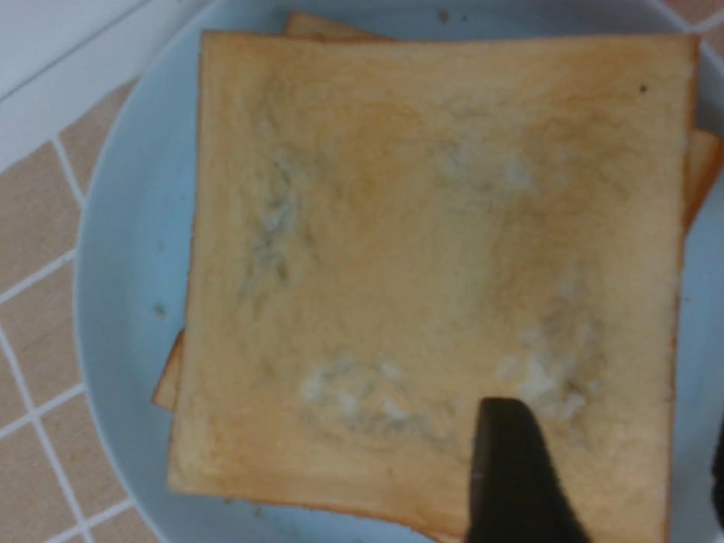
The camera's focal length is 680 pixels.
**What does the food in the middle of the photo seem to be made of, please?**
It seems to be made of toasted bread.

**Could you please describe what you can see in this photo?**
Square slices of toasted bread are stacked on a round, pale blue plate, with the lower one turned at an angle beneath the top one. The plate rests on a brown tiled pattern with light lines, and there is a white object or surface in the top left corner. Dark, blurry gripper fingers reach in from the bottom and right edges.

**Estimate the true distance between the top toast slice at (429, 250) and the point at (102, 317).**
10.5 centimetres.

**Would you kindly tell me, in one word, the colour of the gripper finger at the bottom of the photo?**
Black

